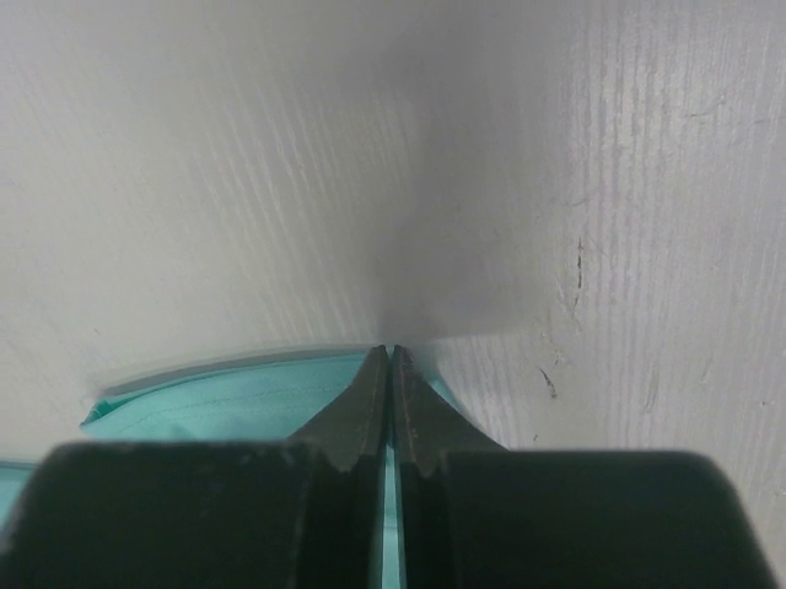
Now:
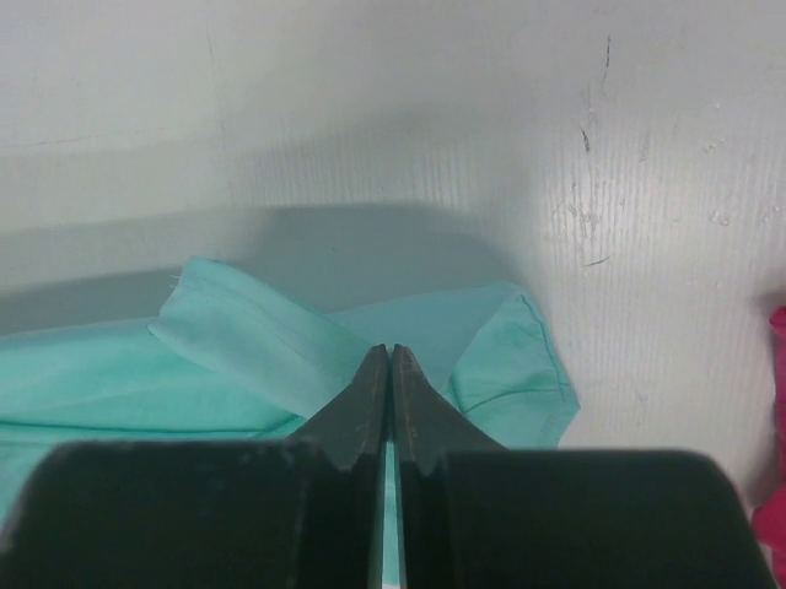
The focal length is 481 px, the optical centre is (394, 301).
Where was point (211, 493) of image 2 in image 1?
on the gripper
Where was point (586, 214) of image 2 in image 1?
hidden
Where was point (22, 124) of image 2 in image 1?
out of view
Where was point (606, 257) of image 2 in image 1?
hidden
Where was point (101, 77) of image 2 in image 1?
out of view
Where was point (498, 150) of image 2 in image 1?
hidden
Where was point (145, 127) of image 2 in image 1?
out of view
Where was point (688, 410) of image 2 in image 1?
out of view
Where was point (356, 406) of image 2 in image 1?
on the gripper
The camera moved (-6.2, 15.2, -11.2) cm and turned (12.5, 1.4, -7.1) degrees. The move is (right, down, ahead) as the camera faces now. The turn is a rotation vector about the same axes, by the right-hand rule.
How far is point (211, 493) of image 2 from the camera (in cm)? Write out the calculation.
Same point in image 1: it moves with the camera, so can't triangulate
Estimated depth ≈ 3.2 cm
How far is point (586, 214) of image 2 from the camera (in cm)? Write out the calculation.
Same point in image 1: hidden, so can't triangulate
Estimated depth ≈ 26.7 cm
